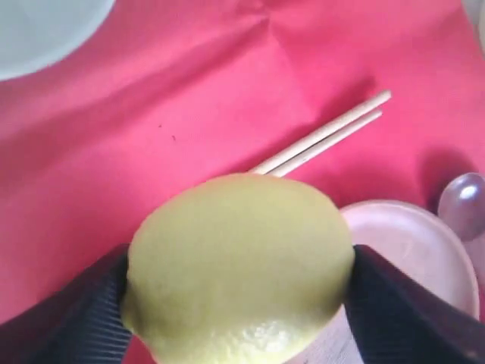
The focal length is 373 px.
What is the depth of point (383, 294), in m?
0.092
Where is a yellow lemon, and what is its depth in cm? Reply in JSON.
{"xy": [239, 255], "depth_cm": 9.2}
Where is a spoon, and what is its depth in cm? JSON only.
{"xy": [463, 205], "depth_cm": 26.3}
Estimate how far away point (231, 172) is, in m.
0.235
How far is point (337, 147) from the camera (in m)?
0.250
